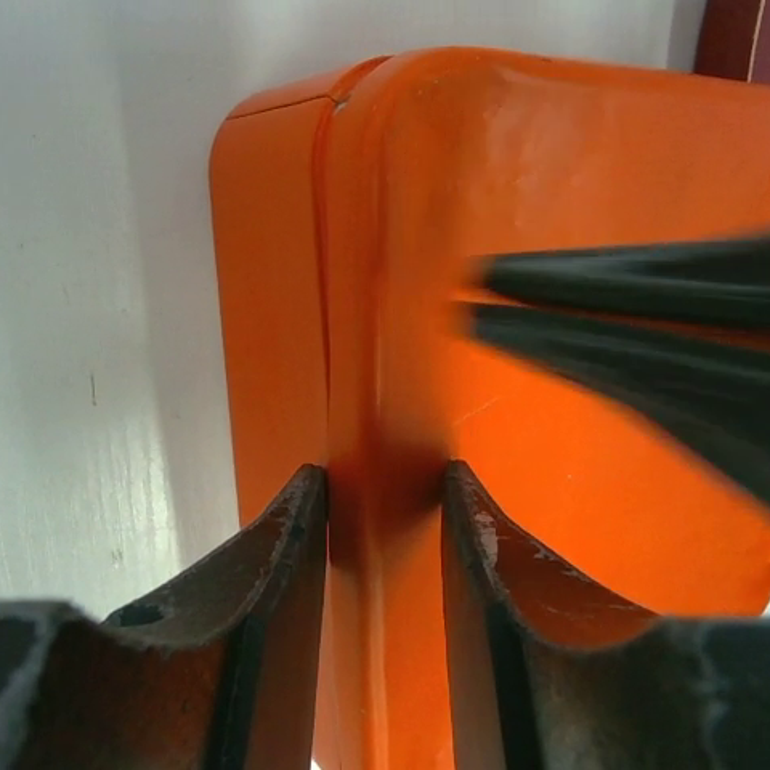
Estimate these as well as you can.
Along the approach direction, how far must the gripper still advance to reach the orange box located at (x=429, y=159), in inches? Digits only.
0.9
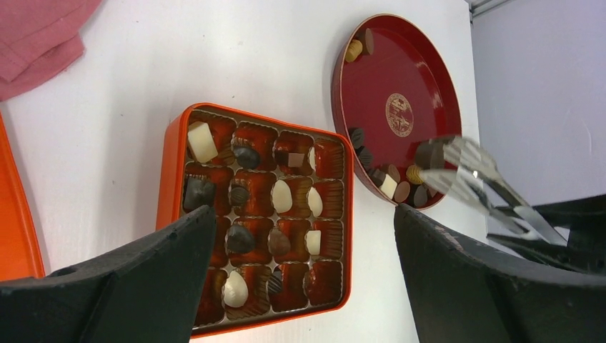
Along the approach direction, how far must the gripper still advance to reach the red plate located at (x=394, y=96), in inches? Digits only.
12.6
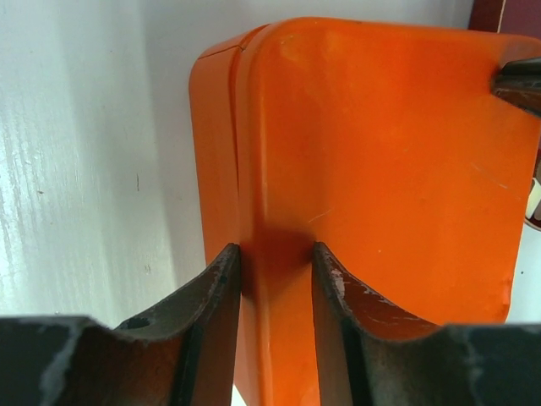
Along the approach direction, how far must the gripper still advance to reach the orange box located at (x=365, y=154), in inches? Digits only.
1.0
